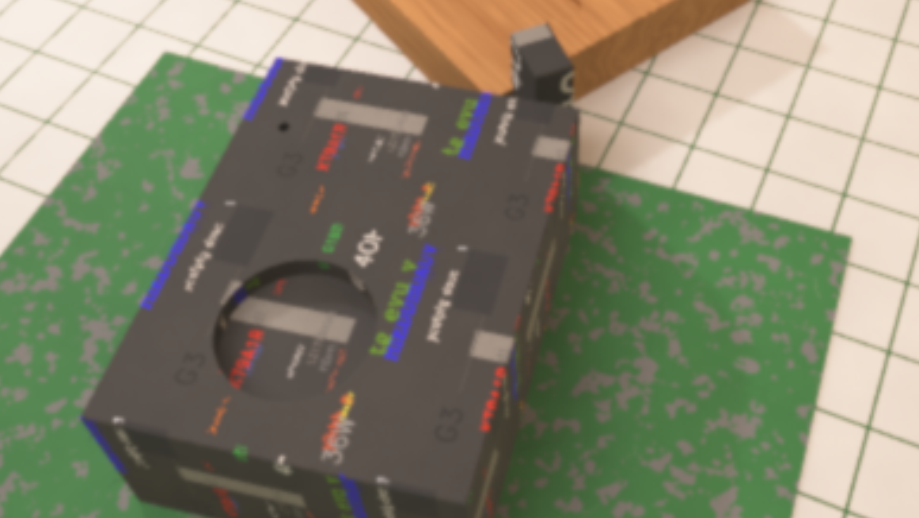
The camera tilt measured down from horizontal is 55 deg.
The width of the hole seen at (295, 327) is 5.3 cm.
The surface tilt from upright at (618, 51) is 0 deg.
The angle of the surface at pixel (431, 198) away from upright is 90 deg.
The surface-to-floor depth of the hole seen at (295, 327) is 0.9 cm.
